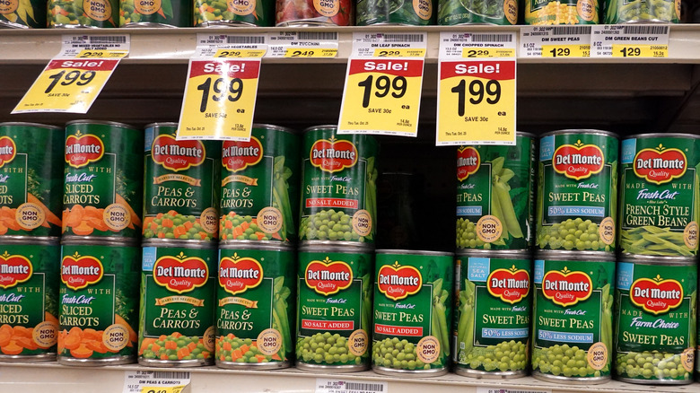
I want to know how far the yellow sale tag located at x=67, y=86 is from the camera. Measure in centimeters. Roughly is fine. ~86 centimeters
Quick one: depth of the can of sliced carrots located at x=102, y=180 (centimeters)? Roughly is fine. ~89 centimeters
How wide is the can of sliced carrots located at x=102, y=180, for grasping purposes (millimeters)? ~73 millimeters
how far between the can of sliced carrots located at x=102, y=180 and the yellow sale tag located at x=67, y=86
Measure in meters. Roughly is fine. ~0.09 meters
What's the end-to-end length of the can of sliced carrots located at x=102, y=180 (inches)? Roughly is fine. ~4 inches
